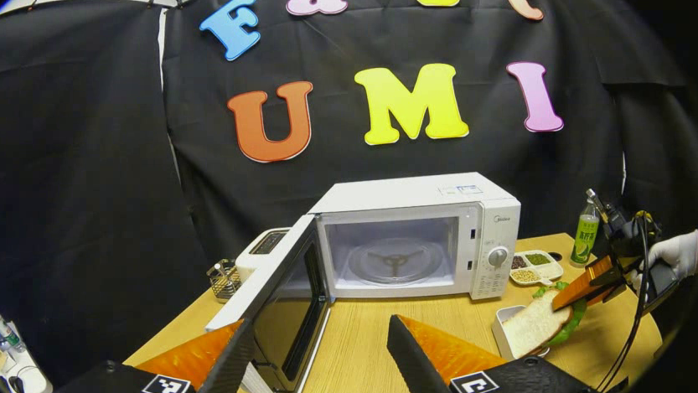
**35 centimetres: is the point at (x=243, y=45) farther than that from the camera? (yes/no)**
yes

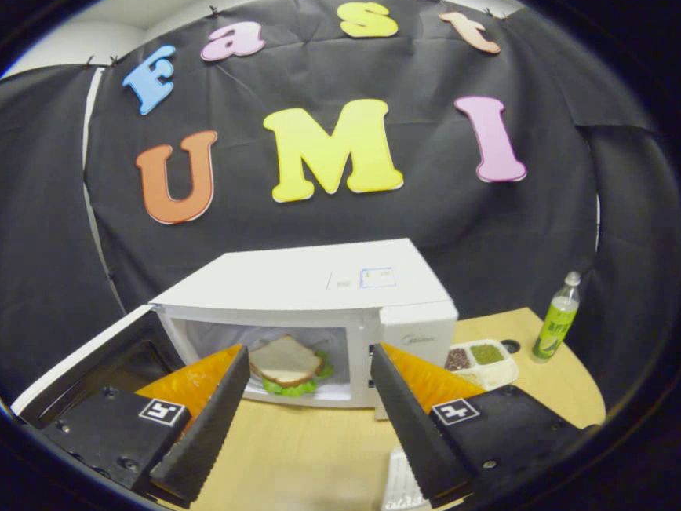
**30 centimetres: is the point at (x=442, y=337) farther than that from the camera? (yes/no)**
no

